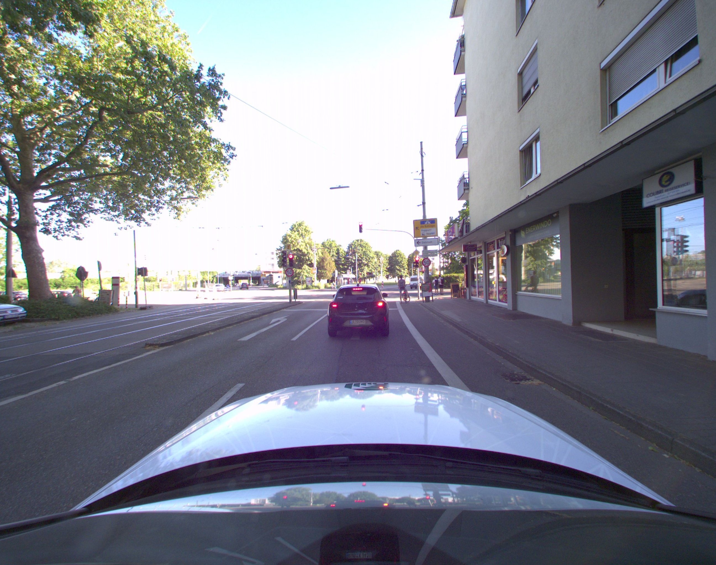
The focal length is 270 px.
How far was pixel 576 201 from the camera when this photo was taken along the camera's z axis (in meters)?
6.89

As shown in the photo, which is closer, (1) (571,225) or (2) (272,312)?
(1) (571,225)

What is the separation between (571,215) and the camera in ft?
23.1

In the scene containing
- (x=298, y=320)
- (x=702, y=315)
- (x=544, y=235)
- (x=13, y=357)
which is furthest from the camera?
(x=298, y=320)

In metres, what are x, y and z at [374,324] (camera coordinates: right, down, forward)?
(0.30, 1.13, 6.97)

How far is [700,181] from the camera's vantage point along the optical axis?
4.05 m

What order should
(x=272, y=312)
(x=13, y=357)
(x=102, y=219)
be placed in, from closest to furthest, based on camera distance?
(x=13, y=357) < (x=272, y=312) < (x=102, y=219)

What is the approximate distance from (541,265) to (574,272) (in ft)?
9.27

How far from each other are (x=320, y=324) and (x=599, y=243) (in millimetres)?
8452

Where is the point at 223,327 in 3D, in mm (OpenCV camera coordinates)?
(-4575, 1523, 8803)

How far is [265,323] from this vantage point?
9.87 m

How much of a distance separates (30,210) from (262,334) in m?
17.5

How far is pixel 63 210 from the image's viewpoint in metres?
16.9

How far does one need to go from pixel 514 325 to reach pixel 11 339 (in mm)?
14754

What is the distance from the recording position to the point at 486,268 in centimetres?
1358

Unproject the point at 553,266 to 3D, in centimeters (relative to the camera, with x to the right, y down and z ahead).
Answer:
(644, -49, 906)

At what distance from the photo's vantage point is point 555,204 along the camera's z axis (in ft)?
23.0

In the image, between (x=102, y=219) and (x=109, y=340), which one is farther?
(x=102, y=219)

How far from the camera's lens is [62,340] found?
296 inches

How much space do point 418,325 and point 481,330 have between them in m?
2.16

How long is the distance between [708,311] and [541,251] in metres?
6.04

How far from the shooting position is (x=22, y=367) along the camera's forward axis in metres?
4.98

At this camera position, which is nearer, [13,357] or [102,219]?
[13,357]
